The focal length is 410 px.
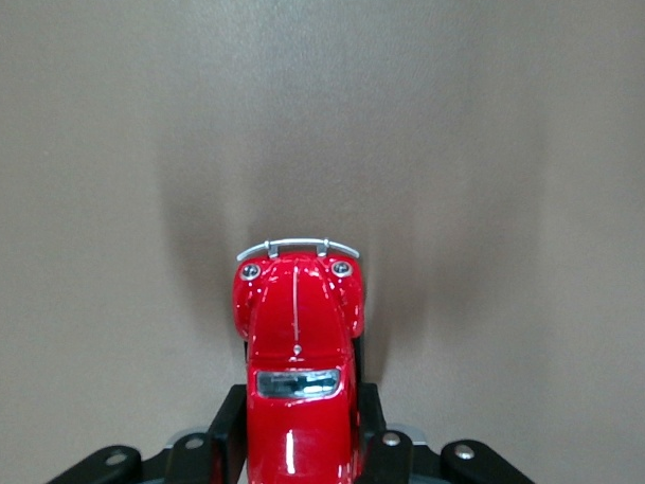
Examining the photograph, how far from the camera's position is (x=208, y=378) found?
0.161 m

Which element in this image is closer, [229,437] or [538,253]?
[229,437]

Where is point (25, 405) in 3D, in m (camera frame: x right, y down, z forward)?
(-0.120, 0.066, 0.166)

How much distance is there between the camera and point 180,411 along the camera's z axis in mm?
164

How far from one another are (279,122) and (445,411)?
127 millimetres

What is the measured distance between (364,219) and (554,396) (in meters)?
0.103

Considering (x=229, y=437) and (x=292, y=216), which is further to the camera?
(x=292, y=216)

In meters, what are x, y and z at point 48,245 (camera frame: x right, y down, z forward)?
(-0.103, 0.001, 0.154)

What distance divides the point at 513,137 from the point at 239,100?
96 millimetres

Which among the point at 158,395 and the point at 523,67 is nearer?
the point at 523,67

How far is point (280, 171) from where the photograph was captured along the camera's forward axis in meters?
0.147

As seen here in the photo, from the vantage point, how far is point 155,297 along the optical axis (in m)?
0.156

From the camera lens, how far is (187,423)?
0.541ft

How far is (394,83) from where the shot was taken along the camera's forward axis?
14.0 centimetres

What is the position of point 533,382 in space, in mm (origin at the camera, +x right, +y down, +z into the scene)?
(82, 55, 157)

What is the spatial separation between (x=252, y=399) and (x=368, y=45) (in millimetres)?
123

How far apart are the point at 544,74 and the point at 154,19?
133mm

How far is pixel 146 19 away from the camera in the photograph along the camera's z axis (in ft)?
0.458

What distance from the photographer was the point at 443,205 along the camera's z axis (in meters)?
0.147

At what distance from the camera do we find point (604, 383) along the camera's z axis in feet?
0.511

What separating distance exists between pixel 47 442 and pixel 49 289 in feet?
0.216
